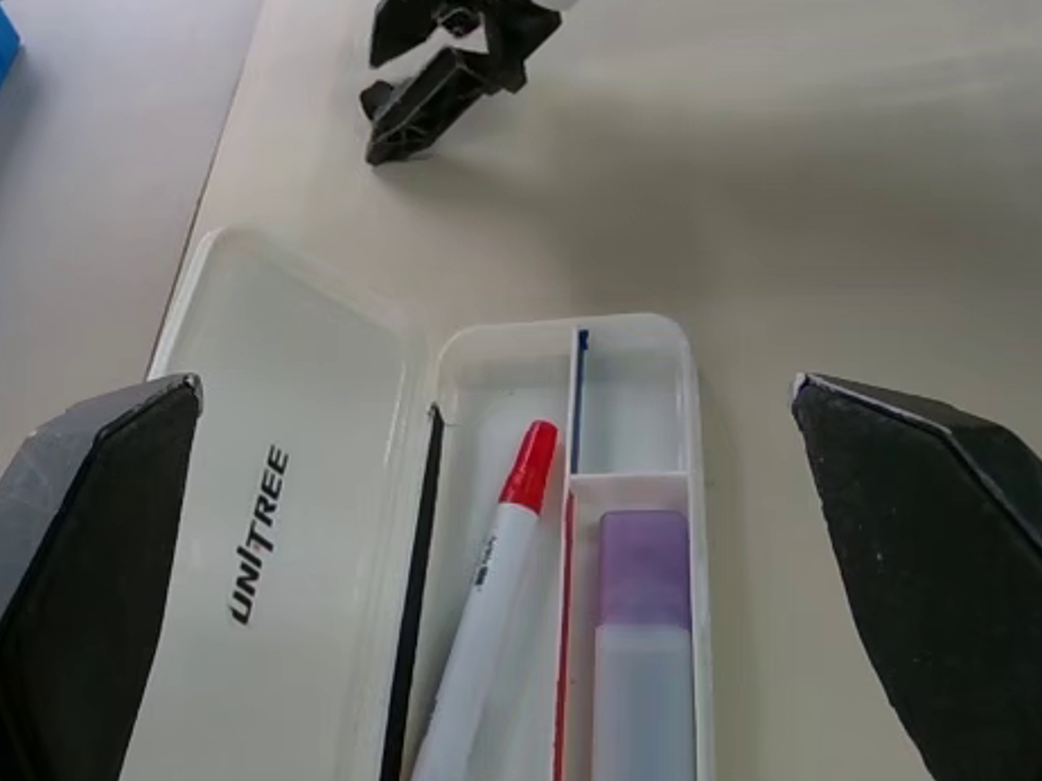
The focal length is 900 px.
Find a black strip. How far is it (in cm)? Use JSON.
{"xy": [393, 743], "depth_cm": 24.7}
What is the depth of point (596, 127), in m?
0.39
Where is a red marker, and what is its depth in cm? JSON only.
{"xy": [438, 777], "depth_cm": 23.6}
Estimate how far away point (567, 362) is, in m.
0.31
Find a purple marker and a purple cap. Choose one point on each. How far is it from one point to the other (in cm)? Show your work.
Purple marker: at (643, 721), depth ≈ 23.0 cm
Purple cap: at (643, 583), depth ≈ 24.4 cm
Gap in the image plane ≈ 3.3 cm
Depth gap = 24.4 - 23.0 = 1.4 cm
Total distance = √(gap in the image plane² + depth gap²) = √(3.3² + 1.4²) = 3.6 cm
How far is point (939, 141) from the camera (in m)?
0.32
